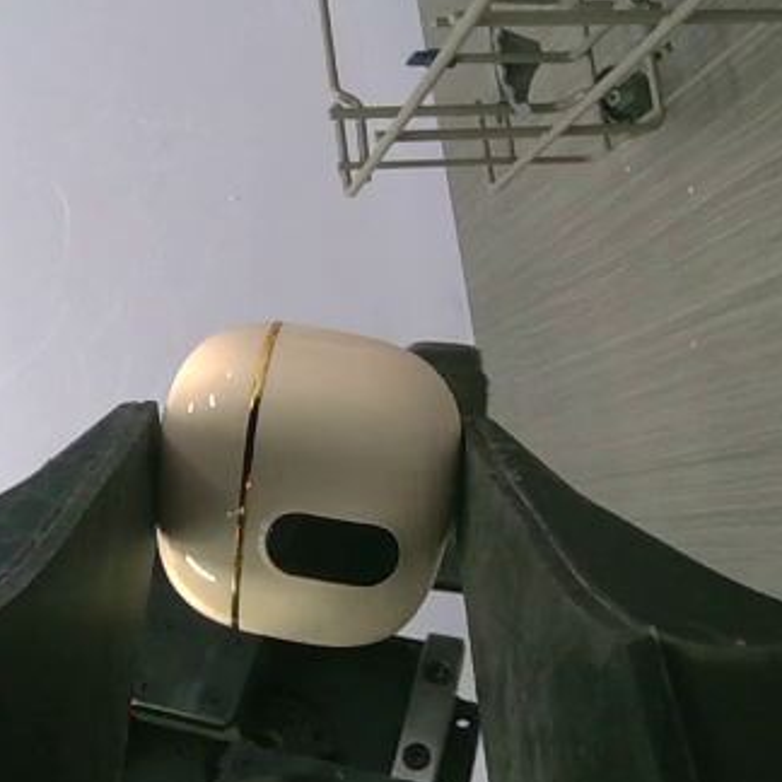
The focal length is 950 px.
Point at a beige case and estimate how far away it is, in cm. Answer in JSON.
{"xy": [312, 442], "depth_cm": 13.0}
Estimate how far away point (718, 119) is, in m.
0.415
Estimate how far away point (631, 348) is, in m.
0.502
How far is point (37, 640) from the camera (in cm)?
7.9
